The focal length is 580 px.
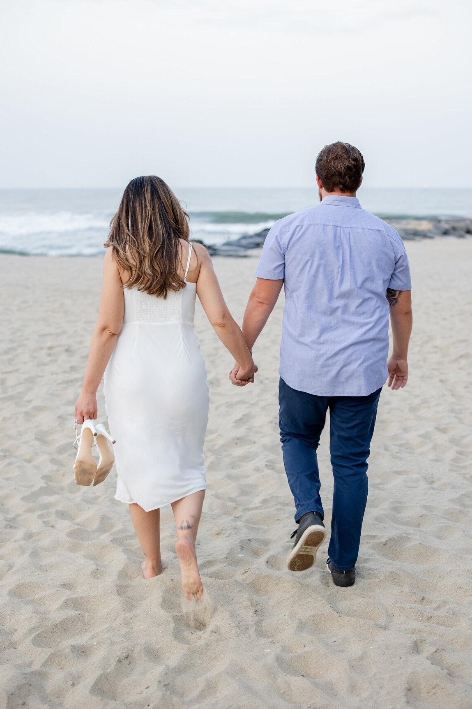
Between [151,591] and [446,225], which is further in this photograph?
[446,225]

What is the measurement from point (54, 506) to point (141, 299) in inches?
67.8

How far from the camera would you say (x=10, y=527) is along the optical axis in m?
3.16

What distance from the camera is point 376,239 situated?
7.82 ft

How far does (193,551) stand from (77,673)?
1.91 feet

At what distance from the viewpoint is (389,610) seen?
2415 mm

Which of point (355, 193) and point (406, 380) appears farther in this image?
point (406, 380)

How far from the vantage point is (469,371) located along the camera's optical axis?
6.07m

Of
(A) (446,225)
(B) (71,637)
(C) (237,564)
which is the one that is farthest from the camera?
(A) (446,225)

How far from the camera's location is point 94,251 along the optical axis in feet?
75.8

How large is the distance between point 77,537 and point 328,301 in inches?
73.3

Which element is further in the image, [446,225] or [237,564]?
[446,225]

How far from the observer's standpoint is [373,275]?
239 centimetres

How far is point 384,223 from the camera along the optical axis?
8.34 feet

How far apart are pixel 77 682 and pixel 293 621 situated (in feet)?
2.80

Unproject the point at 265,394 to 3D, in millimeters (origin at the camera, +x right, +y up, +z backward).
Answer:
(281, -381, -5526)

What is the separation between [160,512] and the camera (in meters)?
3.48

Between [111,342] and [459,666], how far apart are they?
177cm

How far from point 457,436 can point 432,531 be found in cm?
149

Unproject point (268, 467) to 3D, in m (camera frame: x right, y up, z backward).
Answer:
(0.22, -0.77, -3.96)

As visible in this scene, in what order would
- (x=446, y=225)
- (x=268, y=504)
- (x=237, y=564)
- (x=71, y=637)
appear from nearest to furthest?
(x=71, y=637) → (x=237, y=564) → (x=268, y=504) → (x=446, y=225)

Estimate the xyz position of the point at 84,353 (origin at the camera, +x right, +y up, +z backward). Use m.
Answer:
(-1.75, 0.01, -6.70)

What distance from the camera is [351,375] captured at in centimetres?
239
